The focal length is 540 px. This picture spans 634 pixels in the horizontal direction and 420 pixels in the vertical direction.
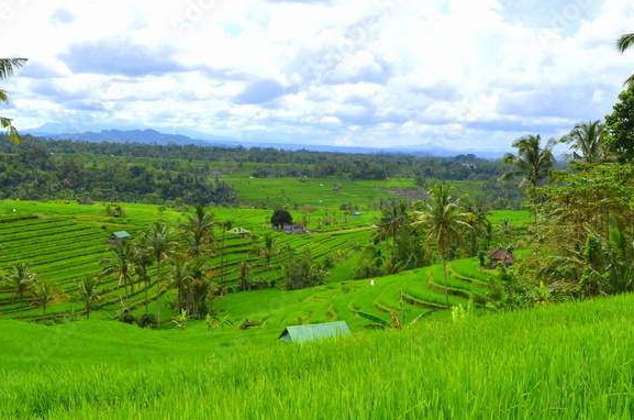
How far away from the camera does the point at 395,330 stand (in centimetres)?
936

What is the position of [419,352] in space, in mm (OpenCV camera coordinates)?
(1102, 1541, 5995)

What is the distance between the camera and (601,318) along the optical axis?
26.5 ft

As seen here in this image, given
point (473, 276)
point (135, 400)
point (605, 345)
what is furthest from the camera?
point (473, 276)

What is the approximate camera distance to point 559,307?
404 inches

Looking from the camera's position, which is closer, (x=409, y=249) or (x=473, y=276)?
(x=473, y=276)

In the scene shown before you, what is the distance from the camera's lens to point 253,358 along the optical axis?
278 inches

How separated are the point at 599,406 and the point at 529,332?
4429 millimetres

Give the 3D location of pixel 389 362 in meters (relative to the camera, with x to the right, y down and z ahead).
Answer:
(0.70, 1.48, 5.39)

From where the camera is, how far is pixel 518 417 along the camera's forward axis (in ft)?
8.78

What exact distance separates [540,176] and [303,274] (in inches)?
1380

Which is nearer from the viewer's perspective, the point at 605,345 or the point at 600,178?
the point at 605,345

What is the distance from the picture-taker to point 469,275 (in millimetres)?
47954

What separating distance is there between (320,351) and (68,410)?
10.3 feet

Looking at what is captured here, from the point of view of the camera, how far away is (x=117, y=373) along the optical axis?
7.46m

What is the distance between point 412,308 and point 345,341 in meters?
34.8

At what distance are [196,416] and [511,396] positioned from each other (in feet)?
6.07

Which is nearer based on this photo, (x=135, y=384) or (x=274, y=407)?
(x=274, y=407)

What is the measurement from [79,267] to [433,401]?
269 ft

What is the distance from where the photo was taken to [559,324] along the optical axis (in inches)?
297

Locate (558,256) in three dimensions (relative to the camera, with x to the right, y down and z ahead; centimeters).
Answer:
(1181, 227, 2717)

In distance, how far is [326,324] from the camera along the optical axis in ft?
102

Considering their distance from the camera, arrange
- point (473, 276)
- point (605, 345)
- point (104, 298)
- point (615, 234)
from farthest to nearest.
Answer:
point (104, 298), point (473, 276), point (615, 234), point (605, 345)
